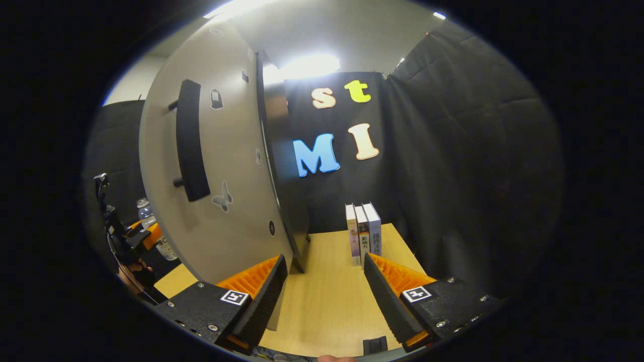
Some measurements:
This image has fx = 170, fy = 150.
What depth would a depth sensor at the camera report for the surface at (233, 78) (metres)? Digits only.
0.229
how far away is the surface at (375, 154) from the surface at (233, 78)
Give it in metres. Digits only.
0.944
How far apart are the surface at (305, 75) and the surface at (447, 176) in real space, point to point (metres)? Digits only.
1.490
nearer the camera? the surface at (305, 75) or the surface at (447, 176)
surface at (447, 176)
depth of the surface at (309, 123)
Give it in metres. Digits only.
1.052
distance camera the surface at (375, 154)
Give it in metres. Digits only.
1.002
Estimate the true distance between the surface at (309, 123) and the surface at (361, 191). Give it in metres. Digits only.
0.643
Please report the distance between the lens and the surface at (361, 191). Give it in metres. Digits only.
0.975
